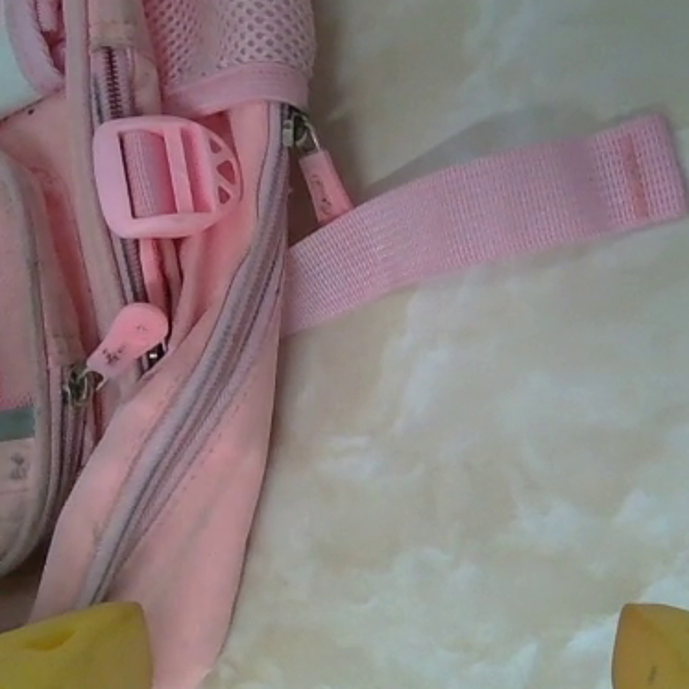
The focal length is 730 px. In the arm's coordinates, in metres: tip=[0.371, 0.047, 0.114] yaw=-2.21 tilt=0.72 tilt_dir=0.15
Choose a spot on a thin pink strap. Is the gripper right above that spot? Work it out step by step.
Thin pink strap: pixel (516, 202)
Going straight down, the gripper lands at: (599, 516)
Error right in the picture ≈ -0.020 m
Error up in the picture ≈ 0.081 m
Picture right, in the arm's axes = (cos(yaw), sin(yaw)) = (cos(-2.21), sin(-2.21)) = (-0.597, -0.803)
Picture up, in the arm's axes = (-sin(yaw), cos(yaw)) = (0.803, -0.597)
Move = error right · picture right + error up · picture up = -0.020 · (-0.597, -0.803) + 0.081 · (0.803, -0.597) = (0.077, -0.032) m
Goal = tip + move = (0.371, 0.047) + (0.077, -0.032) = (0.448, 0.015) m
Length of the move = √(0.077² + (-0.032)²) = 0.083 m
Lined up (within 0.02 m)? 0.083 ≥ 0.02, so no
